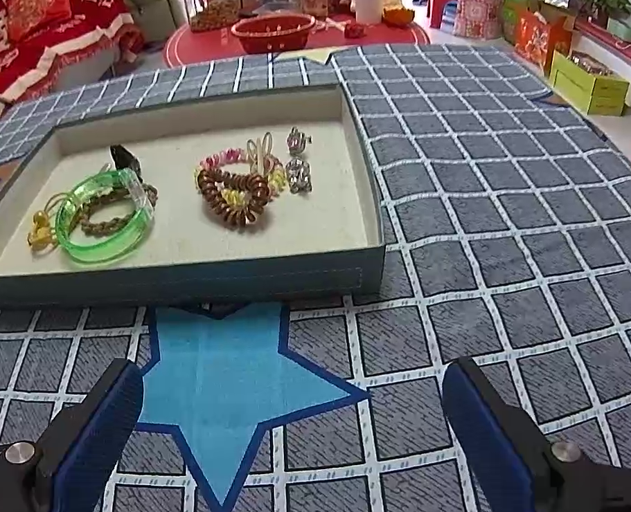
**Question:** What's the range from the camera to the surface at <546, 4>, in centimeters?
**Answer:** ~186.5 cm.

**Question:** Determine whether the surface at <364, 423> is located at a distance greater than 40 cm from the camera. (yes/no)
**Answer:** No.

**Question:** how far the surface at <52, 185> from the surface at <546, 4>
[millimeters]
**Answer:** ~2593 mm.

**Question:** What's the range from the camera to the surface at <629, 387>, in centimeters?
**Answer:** ~17.4 cm.

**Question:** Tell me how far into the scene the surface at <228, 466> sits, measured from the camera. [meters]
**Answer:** ~0.167 m.

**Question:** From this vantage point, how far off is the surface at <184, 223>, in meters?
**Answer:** ~0.280 m.

